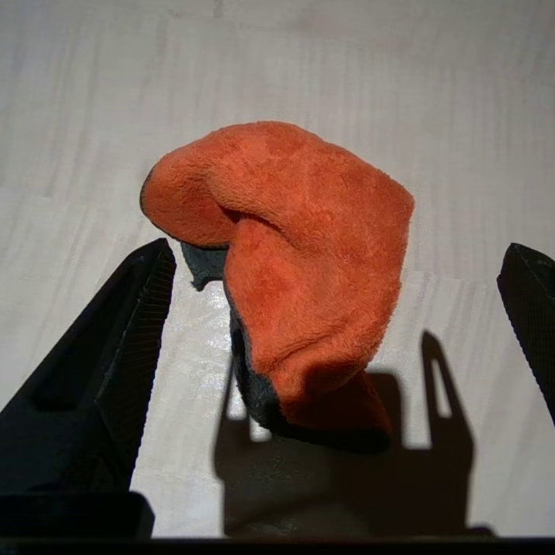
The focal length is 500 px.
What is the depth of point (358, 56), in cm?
30.1
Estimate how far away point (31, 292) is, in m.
0.278
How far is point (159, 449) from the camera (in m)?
0.261
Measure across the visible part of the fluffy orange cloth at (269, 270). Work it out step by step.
Real size ≈ 15.0 cm
Edge pixels: (254, 417), (285, 123)
Size in the image = √((285 - 254)² + (417 - 123)²) = 296 px
